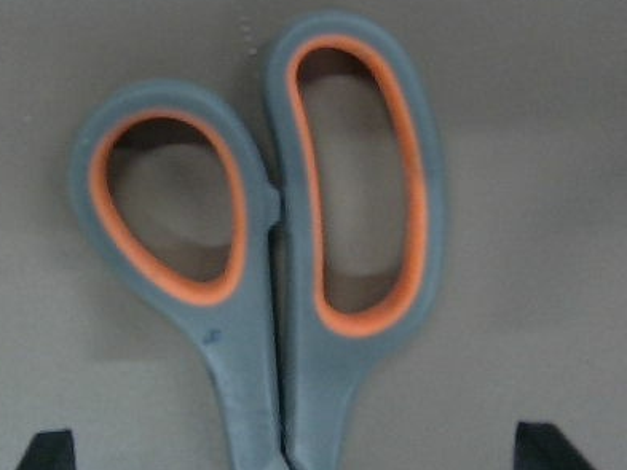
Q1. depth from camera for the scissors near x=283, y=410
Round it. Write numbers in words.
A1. seventeen centimetres

